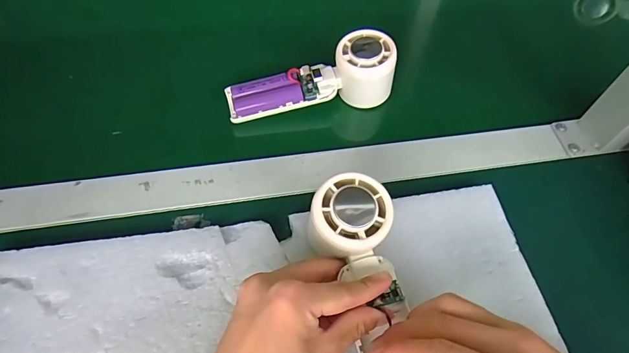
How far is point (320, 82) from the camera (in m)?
0.370
